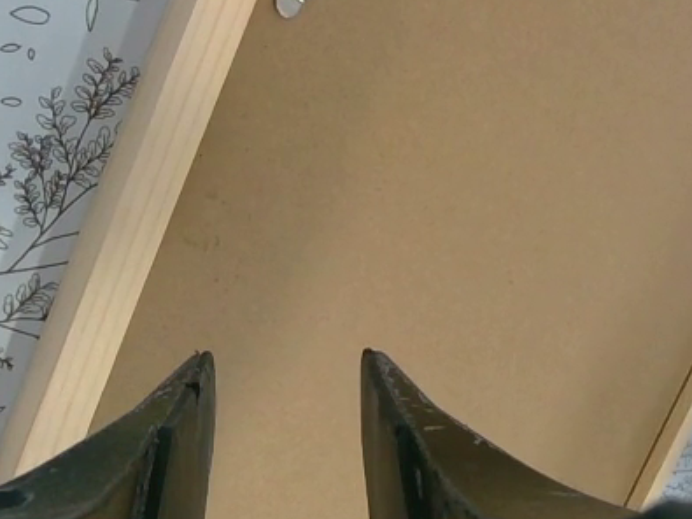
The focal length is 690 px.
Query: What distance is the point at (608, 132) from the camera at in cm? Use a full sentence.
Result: From the lens, the point at (608, 132) is about 28.2 cm away.
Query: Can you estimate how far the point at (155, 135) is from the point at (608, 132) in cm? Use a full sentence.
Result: The real-world distance between the point at (608, 132) and the point at (155, 135) is approximately 18.8 cm.
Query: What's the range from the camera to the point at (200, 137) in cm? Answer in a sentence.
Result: The distance between the camera and the point at (200, 137) comes out to 18.2 cm.
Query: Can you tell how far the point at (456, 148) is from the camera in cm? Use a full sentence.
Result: The point at (456, 148) has a depth from the camera of 23.9 cm.
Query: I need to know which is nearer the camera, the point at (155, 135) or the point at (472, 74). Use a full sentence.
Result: When the point at (155, 135) and the point at (472, 74) are compared by distance to the camera, the closer is the point at (155, 135).
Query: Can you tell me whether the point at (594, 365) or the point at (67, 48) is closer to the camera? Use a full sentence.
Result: In the depth comparison of the point at (594, 365) and the point at (67, 48), the closer one is the point at (67, 48).
